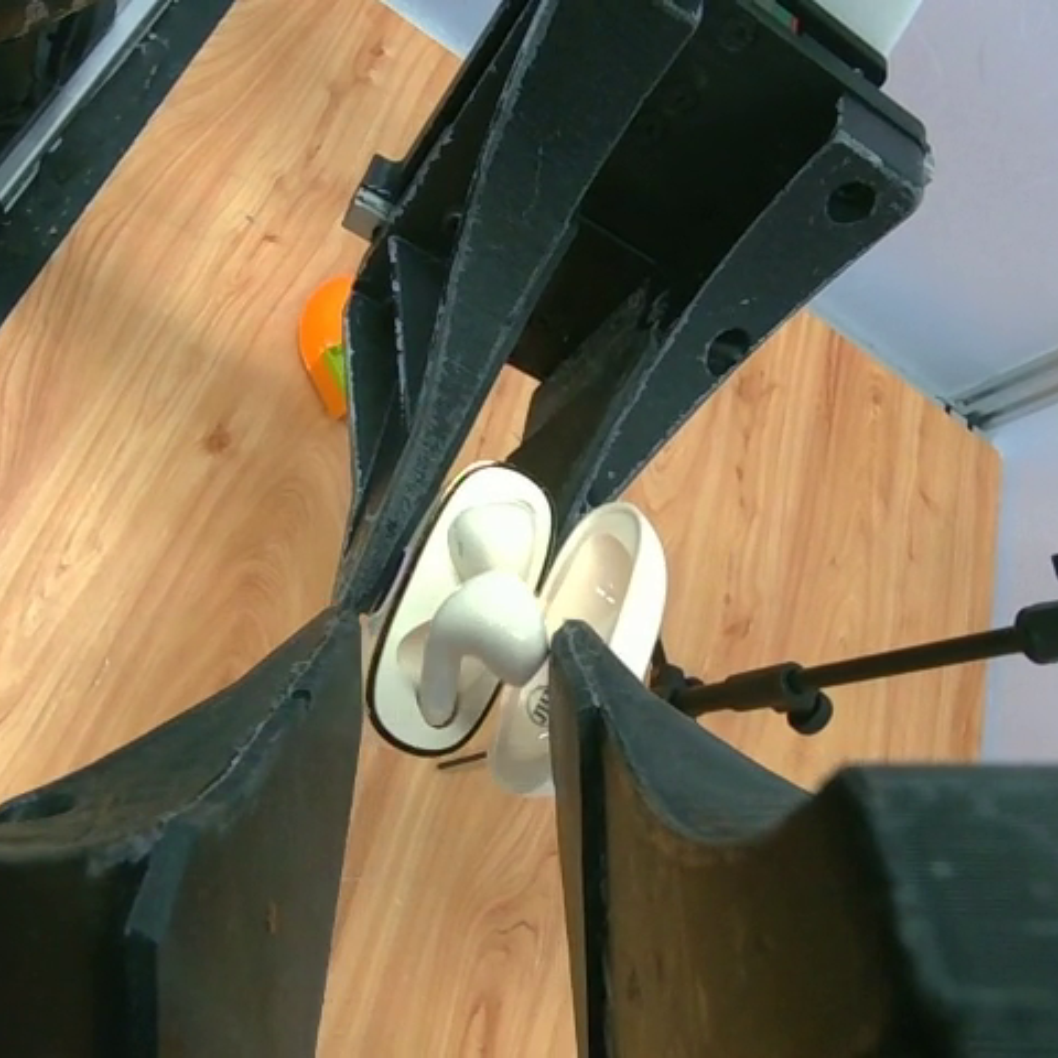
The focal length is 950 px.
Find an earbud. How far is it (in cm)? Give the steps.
Location: (490, 618)
Endpoints: (421, 671), (540, 608)
Apparent size = √((540 − 421)² + (671 − 608)²) = 135 px
True size ≈ 2.2 cm
Distance = focal length × true size ÷ apparent size = 950 × 2.2 ÷ 135 = 15.5 cm
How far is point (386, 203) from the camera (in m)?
0.204
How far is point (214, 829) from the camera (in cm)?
7.5
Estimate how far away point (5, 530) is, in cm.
43.3
